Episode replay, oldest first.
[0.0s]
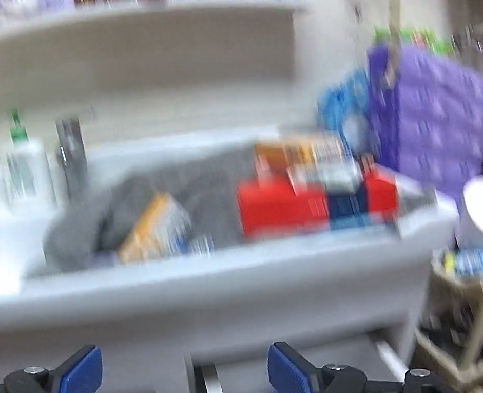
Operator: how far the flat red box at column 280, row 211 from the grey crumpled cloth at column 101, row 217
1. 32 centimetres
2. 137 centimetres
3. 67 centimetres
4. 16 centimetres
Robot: 1.
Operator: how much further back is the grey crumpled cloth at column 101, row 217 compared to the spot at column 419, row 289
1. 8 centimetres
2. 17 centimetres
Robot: 2.
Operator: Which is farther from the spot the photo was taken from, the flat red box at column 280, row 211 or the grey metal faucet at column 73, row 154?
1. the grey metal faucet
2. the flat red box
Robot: 1.
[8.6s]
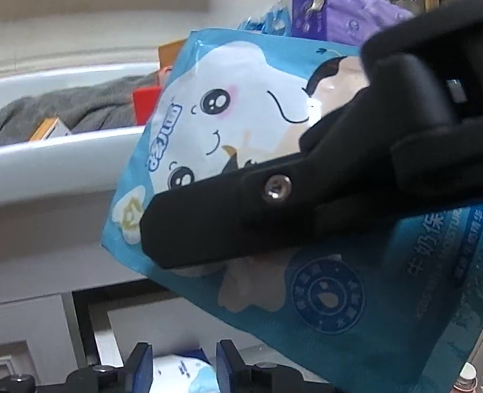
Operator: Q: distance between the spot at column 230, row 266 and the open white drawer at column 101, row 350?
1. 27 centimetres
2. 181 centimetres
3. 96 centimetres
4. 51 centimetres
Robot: 1.
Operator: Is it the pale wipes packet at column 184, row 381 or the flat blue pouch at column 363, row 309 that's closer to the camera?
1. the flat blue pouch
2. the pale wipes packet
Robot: 1.
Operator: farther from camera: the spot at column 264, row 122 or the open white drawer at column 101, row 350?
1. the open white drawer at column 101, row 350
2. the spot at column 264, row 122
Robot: 1.
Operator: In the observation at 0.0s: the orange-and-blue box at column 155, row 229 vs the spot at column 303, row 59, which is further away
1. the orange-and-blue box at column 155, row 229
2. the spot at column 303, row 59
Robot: 2.
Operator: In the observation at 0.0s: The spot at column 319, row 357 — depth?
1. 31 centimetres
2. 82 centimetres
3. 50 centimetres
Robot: 3.
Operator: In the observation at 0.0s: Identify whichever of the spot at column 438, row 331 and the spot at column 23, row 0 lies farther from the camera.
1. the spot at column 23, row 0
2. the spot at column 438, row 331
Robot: 2.
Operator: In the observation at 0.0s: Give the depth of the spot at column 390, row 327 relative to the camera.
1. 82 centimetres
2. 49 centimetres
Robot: 2.
